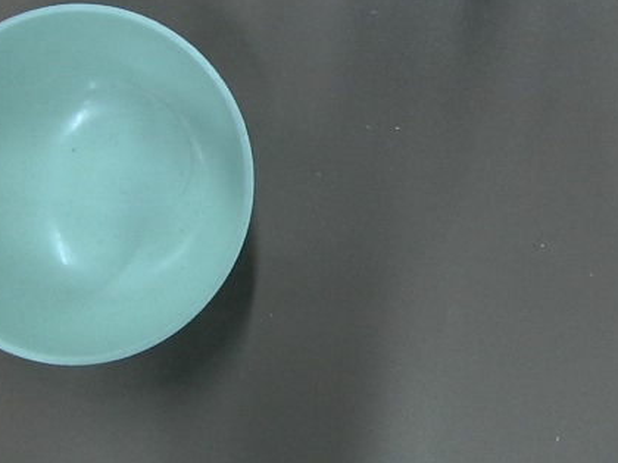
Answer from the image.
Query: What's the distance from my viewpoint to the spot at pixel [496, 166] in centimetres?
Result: 29.2
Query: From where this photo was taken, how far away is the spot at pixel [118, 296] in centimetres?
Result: 29.7
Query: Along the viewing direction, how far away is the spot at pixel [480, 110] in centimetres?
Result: 29.1
